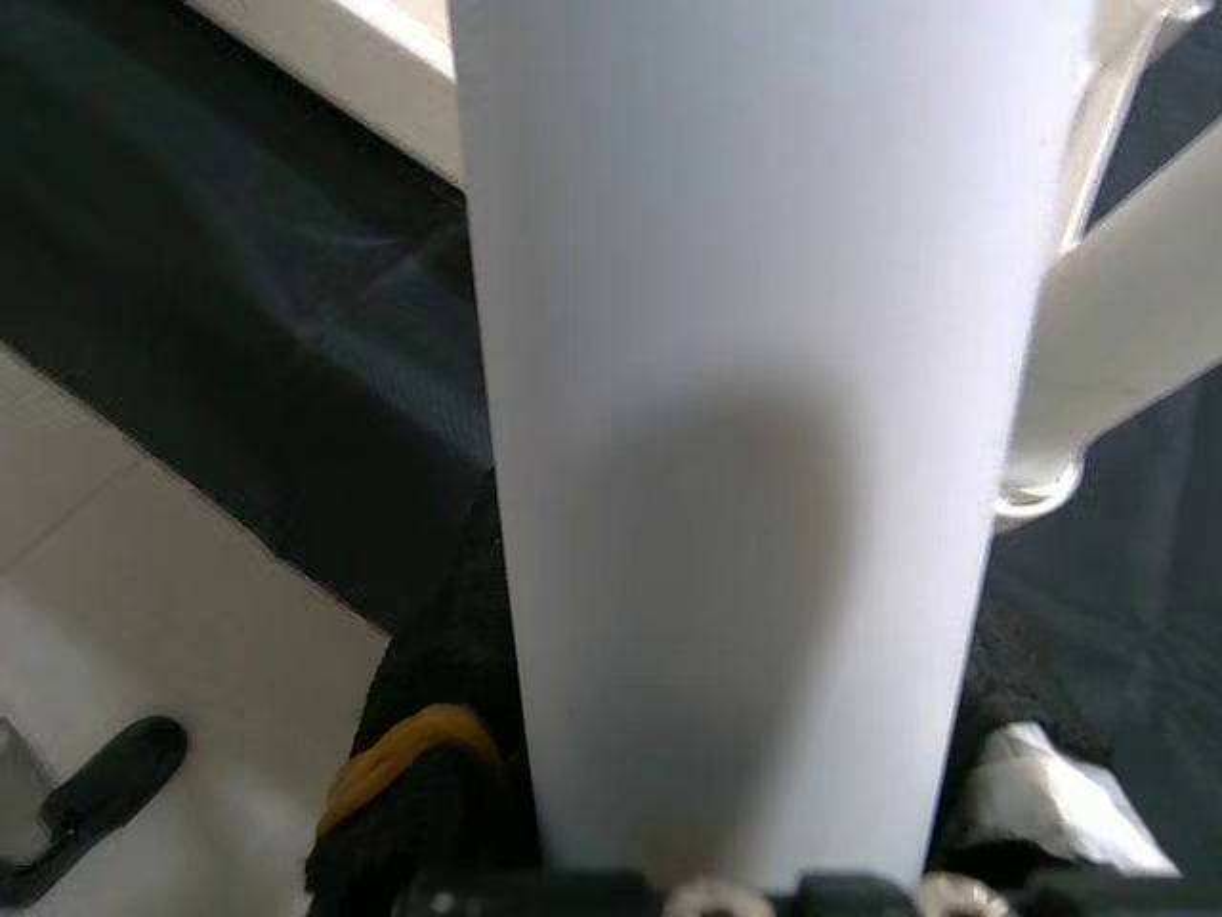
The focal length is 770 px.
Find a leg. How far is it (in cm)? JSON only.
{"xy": [745, 421], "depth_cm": 5.0}
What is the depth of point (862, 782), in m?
0.057
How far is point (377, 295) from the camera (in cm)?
18.9
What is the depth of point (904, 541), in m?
0.055
